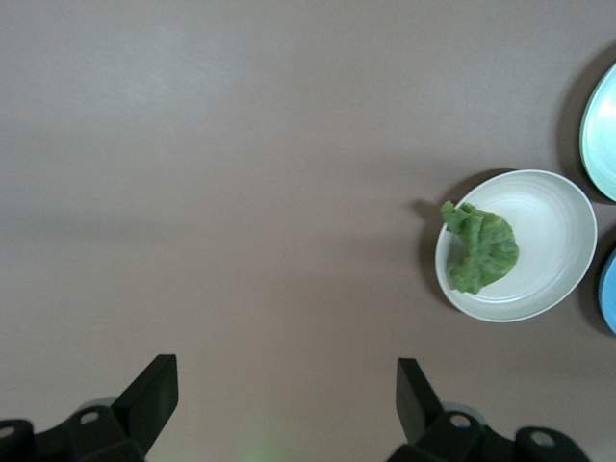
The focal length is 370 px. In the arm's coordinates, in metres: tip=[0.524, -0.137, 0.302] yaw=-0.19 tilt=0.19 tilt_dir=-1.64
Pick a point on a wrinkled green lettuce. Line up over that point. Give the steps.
Wrinkled green lettuce: pixel (493, 252)
Going straight down, the gripper lands at: (296, 218)
Offset right in the image ≈ 0.245 m
Offset up in the image ≈ -0.048 m
Image right, in the arm's axes = (cos(yaw), sin(yaw)) = (cos(-0.19), sin(-0.19)) = (0.982, -0.189)
Image up, in the arm's axes = (-sin(yaw), cos(yaw)) = (0.189, 0.982)
Move = offset right · image right + offset up · image up = 0.245 · (0.982, -0.189) + (-0.048) · (0.189, 0.982) = (0.232, -0.093) m
New position = tip + move = (0.524, -0.137) + (0.232, -0.093) = (0.756, -0.230) m
Distance to move = √(0.232² + (-0.093)²) = 0.250 m
Lined up to begin with (within 0.02 m)? 0.250 ≥ 0.02, so no
